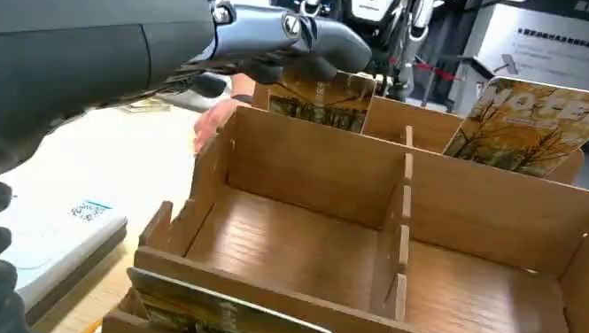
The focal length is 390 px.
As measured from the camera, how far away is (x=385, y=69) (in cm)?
215.7

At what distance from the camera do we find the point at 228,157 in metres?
0.220

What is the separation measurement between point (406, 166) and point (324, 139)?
0.146 ft

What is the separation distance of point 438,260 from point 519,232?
4.3cm

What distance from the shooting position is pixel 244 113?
0.214 m

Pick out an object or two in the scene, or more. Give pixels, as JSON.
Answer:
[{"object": "white flat sensor", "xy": [58, 240]}]

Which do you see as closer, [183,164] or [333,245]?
[333,245]

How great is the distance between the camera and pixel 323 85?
0.193m

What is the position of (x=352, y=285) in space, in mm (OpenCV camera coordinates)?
(27, 58, 188)

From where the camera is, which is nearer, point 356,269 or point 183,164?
point 356,269

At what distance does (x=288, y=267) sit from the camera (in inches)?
7.48

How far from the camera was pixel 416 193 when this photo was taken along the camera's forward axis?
0.691 ft

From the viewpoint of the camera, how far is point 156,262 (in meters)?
0.133

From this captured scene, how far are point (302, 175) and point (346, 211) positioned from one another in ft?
0.107

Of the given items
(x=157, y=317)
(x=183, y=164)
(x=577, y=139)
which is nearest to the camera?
(x=157, y=317)

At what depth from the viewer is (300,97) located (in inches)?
8.00

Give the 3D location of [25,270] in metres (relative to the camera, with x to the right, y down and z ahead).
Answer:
(-0.132, 0.051, 0.178)

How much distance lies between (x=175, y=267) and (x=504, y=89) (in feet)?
0.486
